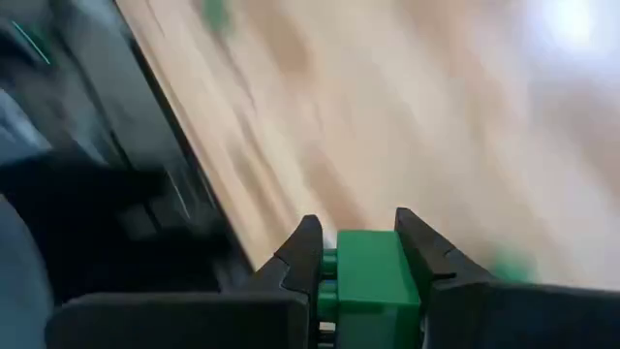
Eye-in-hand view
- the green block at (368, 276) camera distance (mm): 76
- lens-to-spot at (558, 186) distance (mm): 239
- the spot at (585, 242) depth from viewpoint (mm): 234
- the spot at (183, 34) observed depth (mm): 459
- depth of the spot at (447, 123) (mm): 277
